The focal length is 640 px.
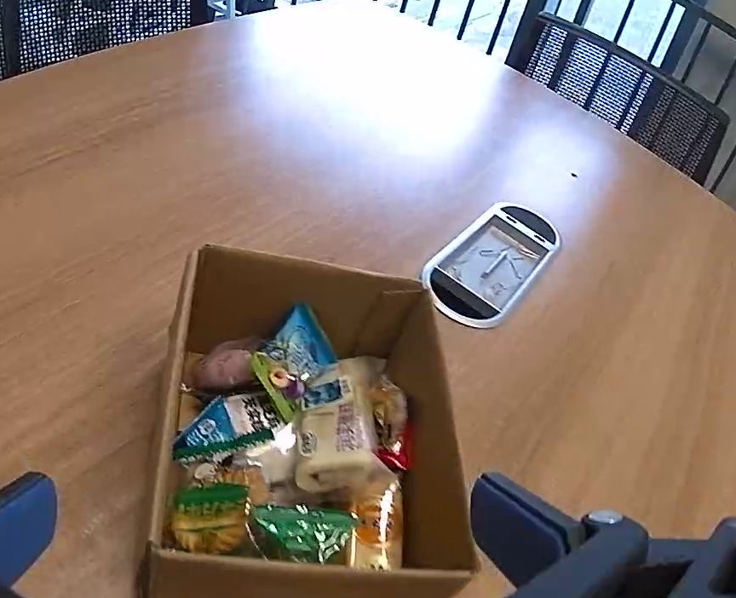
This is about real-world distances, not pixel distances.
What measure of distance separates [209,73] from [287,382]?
1.762 feet

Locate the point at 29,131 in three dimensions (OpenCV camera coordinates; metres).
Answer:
(-0.349, -0.182, 0.583)

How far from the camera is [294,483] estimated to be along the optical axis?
1.135 feet

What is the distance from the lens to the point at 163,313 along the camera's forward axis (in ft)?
1.512

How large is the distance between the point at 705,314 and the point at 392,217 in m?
0.409

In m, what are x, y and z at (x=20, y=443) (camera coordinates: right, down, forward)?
(-0.215, 0.090, 0.346)

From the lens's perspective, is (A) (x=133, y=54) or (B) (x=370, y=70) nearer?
(A) (x=133, y=54)

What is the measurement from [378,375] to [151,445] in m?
0.157

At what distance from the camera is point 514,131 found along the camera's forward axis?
89.3 centimetres

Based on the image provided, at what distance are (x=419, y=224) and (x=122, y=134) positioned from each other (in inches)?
12.83

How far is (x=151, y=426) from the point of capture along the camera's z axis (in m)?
0.387

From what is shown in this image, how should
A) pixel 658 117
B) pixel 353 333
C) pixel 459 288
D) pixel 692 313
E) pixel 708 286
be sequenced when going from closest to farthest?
pixel 353 333, pixel 459 288, pixel 692 313, pixel 708 286, pixel 658 117

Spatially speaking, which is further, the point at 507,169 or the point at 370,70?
the point at 370,70

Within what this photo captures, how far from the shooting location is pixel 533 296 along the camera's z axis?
0.616m

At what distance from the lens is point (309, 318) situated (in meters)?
0.412

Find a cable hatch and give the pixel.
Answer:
[492,261]

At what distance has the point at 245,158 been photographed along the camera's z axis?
0.642 m

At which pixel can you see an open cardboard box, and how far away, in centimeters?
(433, 372), 37.6 centimeters

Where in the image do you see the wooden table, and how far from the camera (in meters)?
(68, 234), 0.491 meters

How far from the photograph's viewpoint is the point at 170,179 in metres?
0.585
